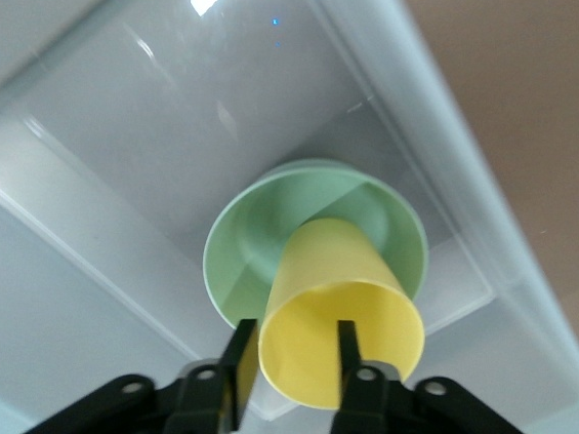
Q1. Locate the bowl and estimate the distance from the camera (m).
A1. (282, 224), 0.258 m

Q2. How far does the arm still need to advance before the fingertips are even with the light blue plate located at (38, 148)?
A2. I can't tell, because I don't see any light blue plate.

Q3. Align with the cup located at (334, 296): left or right?
A3. Right.

